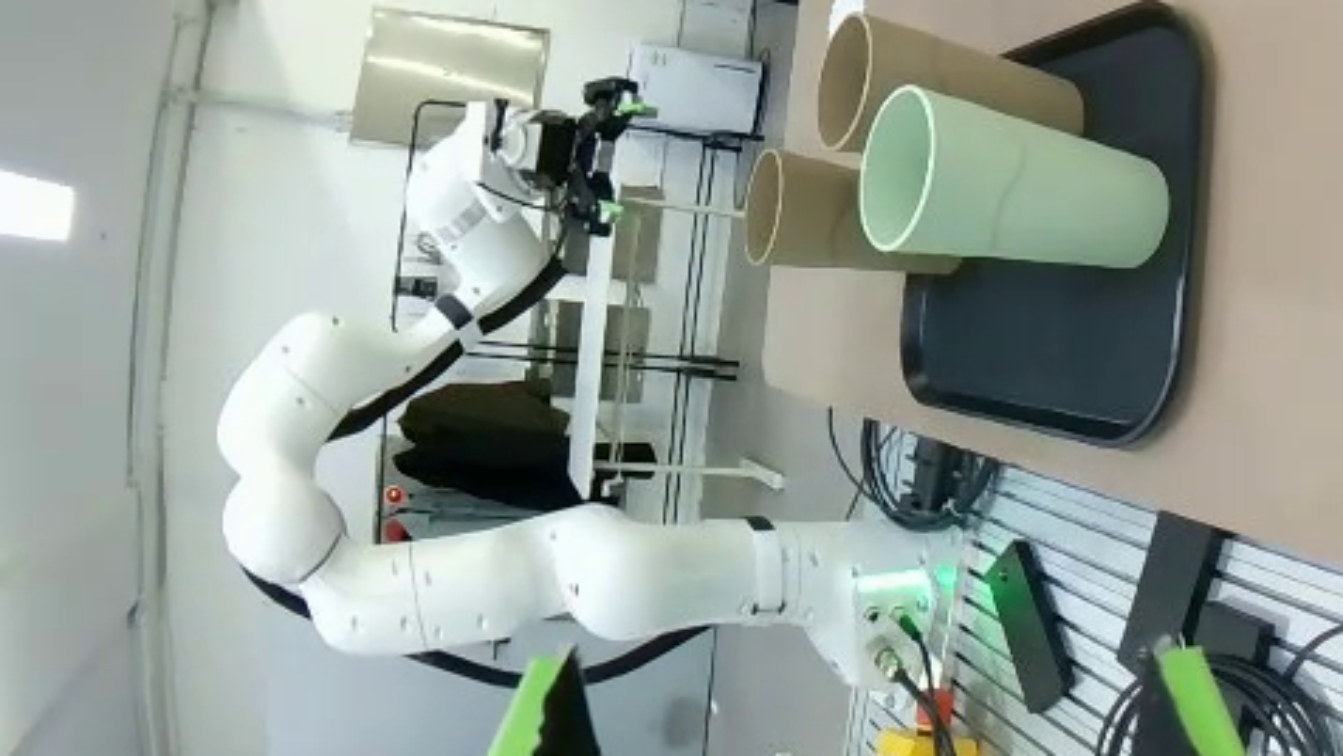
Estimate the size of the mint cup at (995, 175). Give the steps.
Real size ~ 17.3 cm
Endpoints: (862, 167), (1166, 187)
Size in the image = sqrt((1166 - 862)**2 + (187 - 167)**2) = 305 px
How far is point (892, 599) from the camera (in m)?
1.027
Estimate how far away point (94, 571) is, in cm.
310.0
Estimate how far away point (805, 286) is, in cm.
110.5
